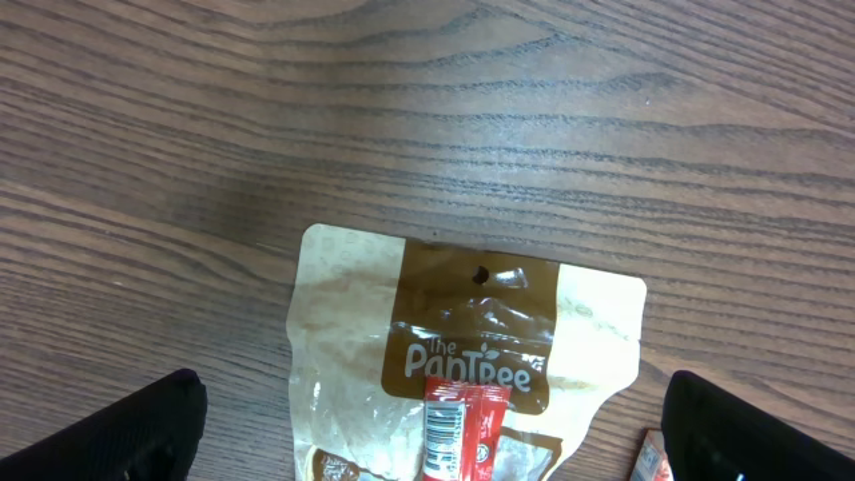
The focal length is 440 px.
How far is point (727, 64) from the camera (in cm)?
18.3
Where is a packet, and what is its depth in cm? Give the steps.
Location: (414, 309)
Edges: (292, 349), (605, 398)
Size in pixels = sqrt((605 - 292)^2 + (398 - 349)^2) = 317 px
True size ≈ 13.8 cm
Depth = focal length * true size / size in pixels = 440 * 13.8 / 317 = 19.2 cm
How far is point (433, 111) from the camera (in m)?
0.180
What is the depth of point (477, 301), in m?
0.183
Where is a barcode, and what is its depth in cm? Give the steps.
Location: (444, 413)
Edges: (425, 440), (462, 441)
Size in pixels = sqrt((462 - 425)^2 + (441 - 440)^2) = 37 px
True size ≈ 1.4 cm
Depth = focal length * true size / size in pixels = 440 * 1.4 / 37 = 16.6 cm
